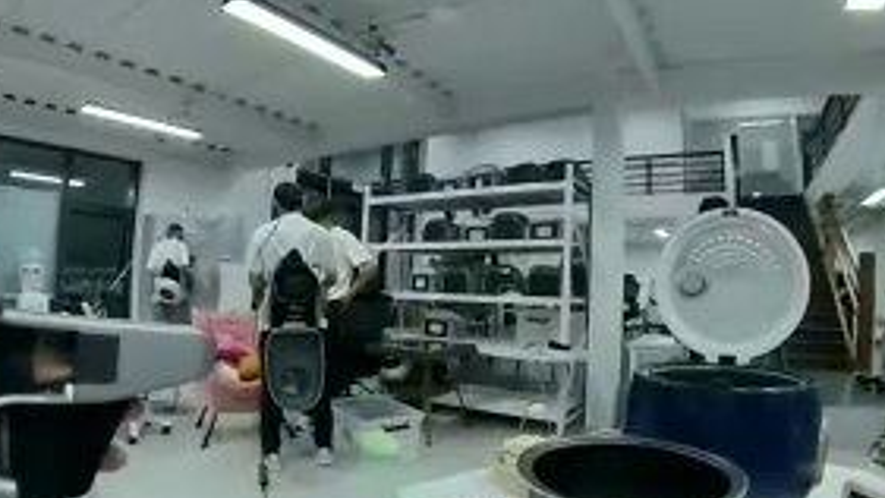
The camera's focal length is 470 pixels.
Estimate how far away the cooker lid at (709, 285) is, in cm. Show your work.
Real size ≈ 26.3 cm
Edge pixels: (656, 285), (807, 285)
Size in pixels = 807 - 656 = 151 px
Distance from the camera = focal length × real size / size in pixels = 470 × 26.3 / 151 = 81.9 cm
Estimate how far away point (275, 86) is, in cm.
395.2
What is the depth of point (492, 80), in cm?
389.0
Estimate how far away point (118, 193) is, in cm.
468.4
